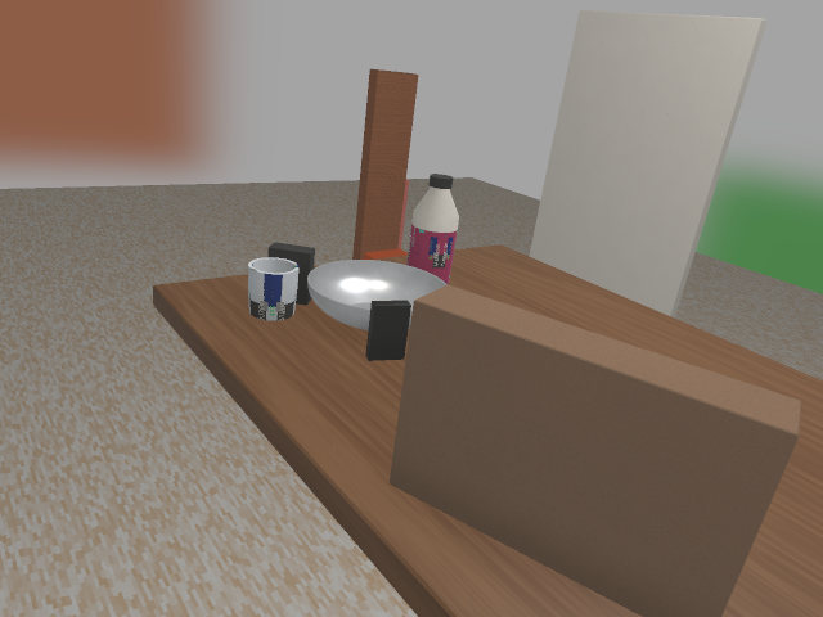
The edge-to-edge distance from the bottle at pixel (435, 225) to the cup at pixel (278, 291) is 6 in.
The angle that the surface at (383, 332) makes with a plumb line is 0°.
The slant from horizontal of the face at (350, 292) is 31°.
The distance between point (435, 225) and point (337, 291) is 6 in.
